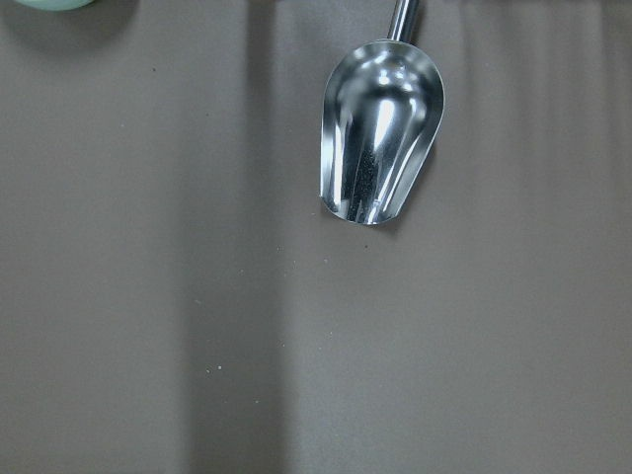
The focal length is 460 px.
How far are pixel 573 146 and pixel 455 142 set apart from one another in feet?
0.334

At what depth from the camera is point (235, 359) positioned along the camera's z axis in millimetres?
401

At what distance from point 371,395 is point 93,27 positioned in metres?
0.420

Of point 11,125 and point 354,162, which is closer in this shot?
point 354,162

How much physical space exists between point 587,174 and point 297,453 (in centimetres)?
34.9

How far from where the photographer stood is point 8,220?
1.368ft

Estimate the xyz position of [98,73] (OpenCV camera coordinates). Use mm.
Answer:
(-202, -150, 421)

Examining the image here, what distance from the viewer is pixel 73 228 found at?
1.358 feet

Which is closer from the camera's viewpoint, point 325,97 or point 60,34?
point 325,97

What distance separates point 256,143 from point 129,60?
14.2 centimetres

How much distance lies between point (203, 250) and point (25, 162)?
0.186 m

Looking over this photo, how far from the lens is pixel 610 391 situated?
38.6 centimetres

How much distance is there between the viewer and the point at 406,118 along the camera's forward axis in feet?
1.246

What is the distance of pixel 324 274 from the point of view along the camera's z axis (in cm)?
40.2

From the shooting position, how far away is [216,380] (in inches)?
15.78

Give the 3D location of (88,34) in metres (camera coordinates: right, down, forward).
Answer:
(-0.213, -0.188, 0.424)

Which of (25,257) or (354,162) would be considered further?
(25,257)

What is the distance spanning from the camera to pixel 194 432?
39.9 cm

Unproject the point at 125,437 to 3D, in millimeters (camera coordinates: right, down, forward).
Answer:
(-168, 178, 401)

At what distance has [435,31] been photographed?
1.343 feet

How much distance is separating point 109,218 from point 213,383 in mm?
175
